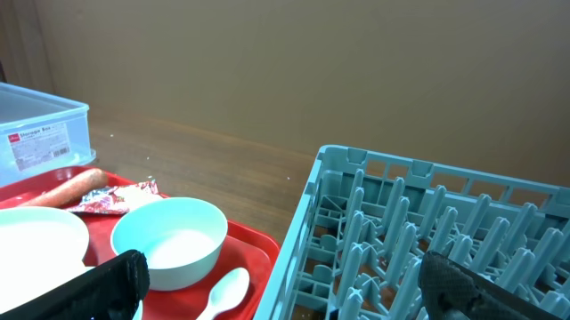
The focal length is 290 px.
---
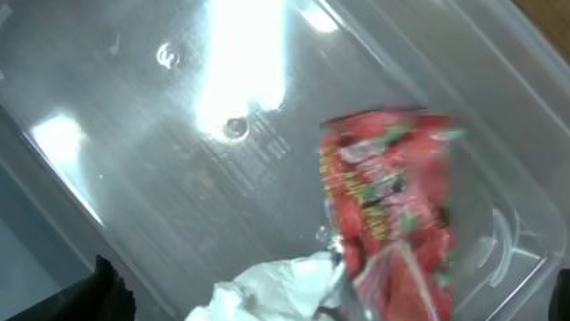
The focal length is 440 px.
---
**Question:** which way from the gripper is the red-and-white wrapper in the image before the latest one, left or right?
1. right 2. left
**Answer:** 2. left

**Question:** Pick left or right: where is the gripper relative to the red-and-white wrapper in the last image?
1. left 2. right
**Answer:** 1. left

